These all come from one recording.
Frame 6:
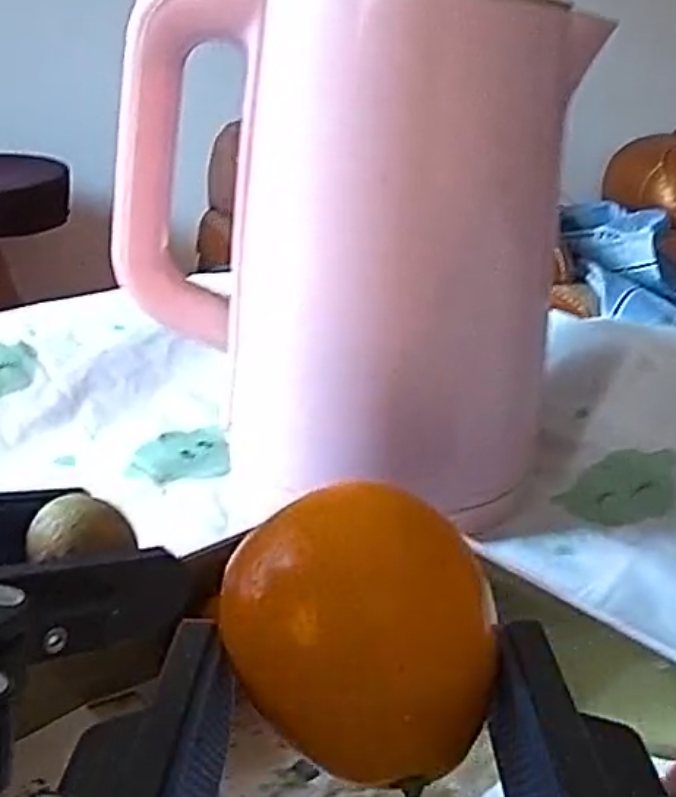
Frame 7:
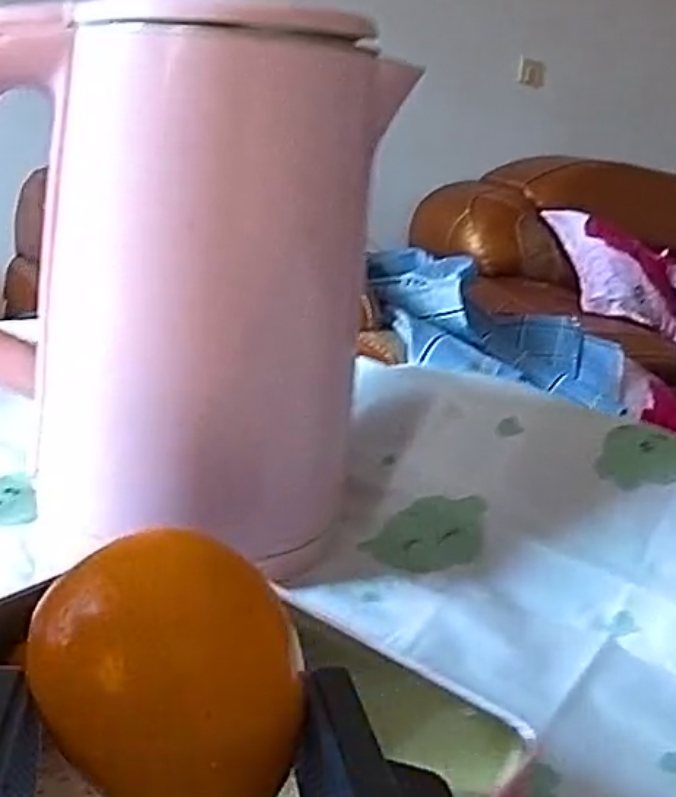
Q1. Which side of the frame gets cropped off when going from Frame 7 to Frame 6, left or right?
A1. right

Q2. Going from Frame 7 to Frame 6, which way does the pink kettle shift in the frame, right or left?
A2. right

